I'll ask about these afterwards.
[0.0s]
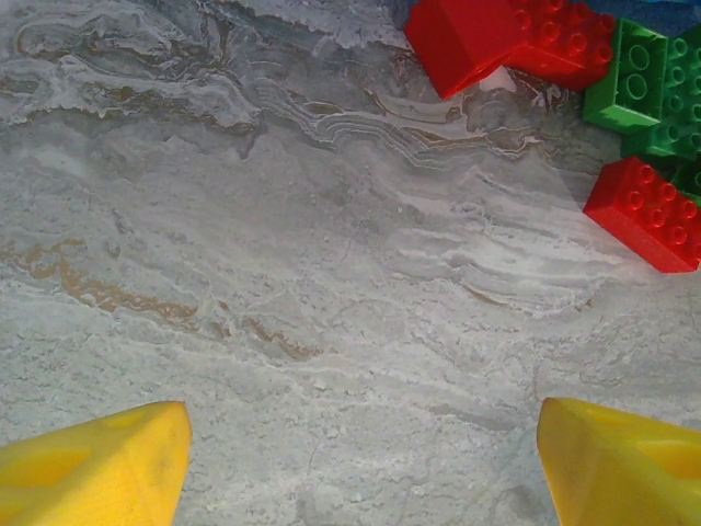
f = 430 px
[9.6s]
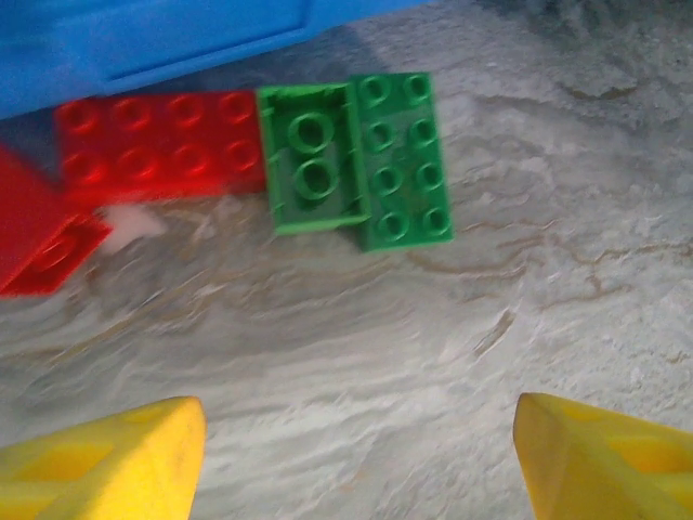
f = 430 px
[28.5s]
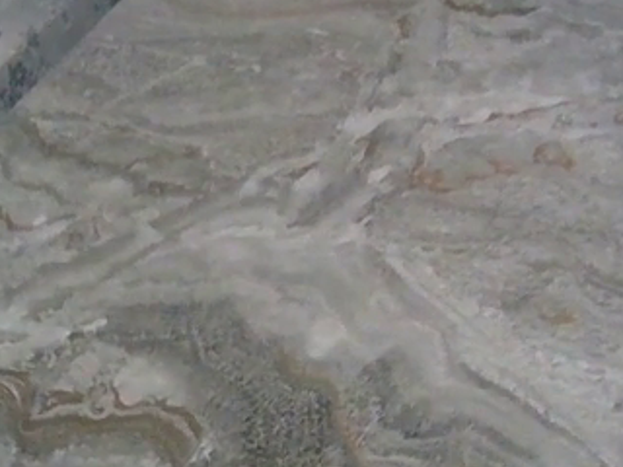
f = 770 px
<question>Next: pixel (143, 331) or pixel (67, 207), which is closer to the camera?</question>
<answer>pixel (143, 331)</answer>
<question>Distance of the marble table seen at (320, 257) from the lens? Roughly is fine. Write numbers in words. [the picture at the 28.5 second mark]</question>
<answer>two hundred forty-seven millimetres</answer>
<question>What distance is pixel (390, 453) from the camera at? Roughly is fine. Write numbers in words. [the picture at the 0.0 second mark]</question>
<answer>one hundred ninety-one millimetres</answer>
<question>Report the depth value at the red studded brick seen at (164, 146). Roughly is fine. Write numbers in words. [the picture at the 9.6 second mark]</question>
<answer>one hundred thirty-six millimetres</answer>
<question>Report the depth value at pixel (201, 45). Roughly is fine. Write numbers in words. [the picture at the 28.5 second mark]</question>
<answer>three hundred sixty-four millimetres</answer>
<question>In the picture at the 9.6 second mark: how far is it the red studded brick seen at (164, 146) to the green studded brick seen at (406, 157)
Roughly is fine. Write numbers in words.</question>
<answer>eighty-one millimetres</answer>
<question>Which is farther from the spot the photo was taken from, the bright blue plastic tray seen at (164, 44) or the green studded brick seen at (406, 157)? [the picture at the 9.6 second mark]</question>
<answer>the green studded brick</answer>
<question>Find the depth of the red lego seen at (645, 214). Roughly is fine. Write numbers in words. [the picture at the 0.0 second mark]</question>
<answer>two hundred fourteen millimetres</answer>
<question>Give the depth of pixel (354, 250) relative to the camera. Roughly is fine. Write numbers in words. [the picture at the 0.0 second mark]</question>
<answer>one hundred ninety-three millimetres</answer>
